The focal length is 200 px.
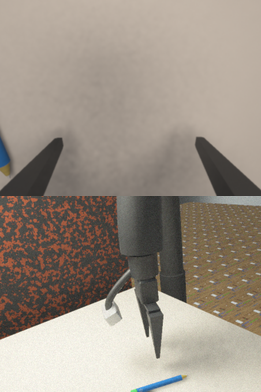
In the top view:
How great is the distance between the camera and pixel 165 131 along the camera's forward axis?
0.456ft

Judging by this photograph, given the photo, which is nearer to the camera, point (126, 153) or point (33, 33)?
point (33, 33)

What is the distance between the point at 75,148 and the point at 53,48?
7.1 centimetres

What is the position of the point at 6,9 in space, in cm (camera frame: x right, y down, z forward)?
(-6.5, -4.7, 10.3)

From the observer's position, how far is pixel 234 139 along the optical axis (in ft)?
0.47

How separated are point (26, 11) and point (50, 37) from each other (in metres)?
0.02

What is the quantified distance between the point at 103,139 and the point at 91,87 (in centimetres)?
4.0

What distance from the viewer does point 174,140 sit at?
0.468 ft

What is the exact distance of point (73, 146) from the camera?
5.54 inches

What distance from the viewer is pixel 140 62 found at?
0.12 meters

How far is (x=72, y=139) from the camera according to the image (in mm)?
138

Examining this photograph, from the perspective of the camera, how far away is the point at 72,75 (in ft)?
0.39

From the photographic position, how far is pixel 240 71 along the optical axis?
0.405 feet

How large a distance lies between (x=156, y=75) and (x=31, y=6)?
7.8cm

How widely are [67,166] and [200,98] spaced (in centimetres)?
10.9

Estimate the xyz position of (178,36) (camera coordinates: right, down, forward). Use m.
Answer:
(0.027, -0.035, 0.113)

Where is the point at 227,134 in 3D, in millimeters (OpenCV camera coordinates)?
(70, 26, 143)

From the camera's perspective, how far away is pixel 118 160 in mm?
148

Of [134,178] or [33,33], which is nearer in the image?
[33,33]

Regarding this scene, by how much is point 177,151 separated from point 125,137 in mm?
41

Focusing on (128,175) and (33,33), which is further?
(128,175)
